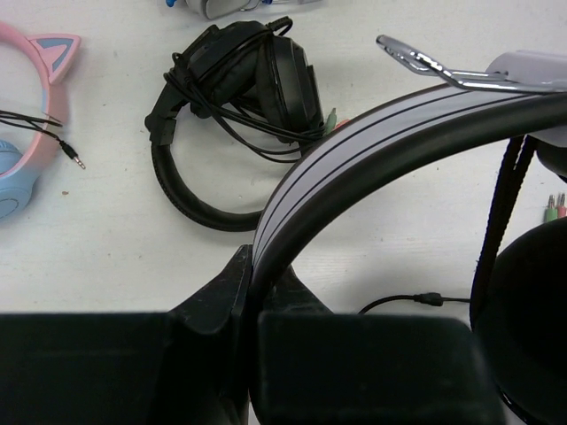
Determine whether the spot at <524, 45> is located at a distance greater than 200 mm from the camera.
A. No
B. Yes
B
Let me know the depth of the spot at <139, 85>.
A. 1512 mm
B. 731 mm
C. 353 mm
C
I want to know how far the spot at <533, 182> is from the camera.
A. 174 mm
B. 87 mm
C. 43 mm
D. 347 mm
D
Can you estimate how far the spot at <139, 85> is from the spot at <533, 182>?
A. 754 mm
B. 412 mm
B
For this image, is the spot at <171, 336> less than 74 mm away from the camera?
A. No
B. Yes
B
I need the actual distance from the spot at <524, 45> to the spot at <211, 157>, not the on-screen one.
A. 225 mm
B. 327 mm
B
